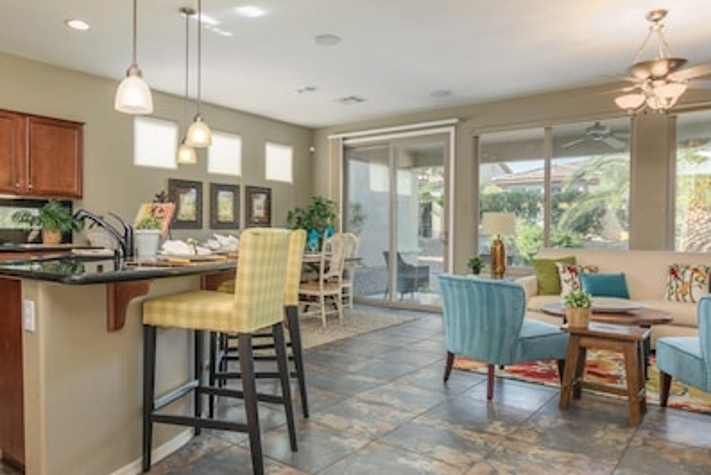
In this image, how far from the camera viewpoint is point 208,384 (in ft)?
9.85

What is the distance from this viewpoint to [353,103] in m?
6.77

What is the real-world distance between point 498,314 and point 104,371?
2.42 metres

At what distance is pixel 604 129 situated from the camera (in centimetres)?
620

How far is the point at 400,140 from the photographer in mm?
7639

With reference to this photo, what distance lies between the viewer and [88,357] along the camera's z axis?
82.2 inches

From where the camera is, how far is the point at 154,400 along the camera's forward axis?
93.8 inches

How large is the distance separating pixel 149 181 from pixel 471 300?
4137 mm

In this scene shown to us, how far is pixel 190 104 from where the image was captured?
20.8ft

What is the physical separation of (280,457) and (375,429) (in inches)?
25.5

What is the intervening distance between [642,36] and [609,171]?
194 centimetres

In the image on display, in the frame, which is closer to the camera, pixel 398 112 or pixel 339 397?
pixel 339 397

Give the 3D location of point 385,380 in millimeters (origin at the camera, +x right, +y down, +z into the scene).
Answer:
(208, 1070, 3939)

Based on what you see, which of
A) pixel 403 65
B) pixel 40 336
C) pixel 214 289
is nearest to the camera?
pixel 40 336

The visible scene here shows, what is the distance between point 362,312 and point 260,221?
6.57 ft

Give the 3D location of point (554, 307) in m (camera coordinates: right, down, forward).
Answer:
(1.53, 0.54, 4.23)

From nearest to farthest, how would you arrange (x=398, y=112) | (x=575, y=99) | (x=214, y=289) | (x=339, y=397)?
(x=214, y=289) < (x=339, y=397) < (x=575, y=99) < (x=398, y=112)

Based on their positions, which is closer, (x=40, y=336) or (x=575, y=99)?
(x=40, y=336)

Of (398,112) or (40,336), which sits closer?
(40,336)

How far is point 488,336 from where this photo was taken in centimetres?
355

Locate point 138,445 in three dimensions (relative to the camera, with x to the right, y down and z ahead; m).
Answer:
(-1.03, 0.98, 2.35)

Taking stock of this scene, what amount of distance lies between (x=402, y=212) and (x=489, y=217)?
6.01ft

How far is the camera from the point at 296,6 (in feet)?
12.2
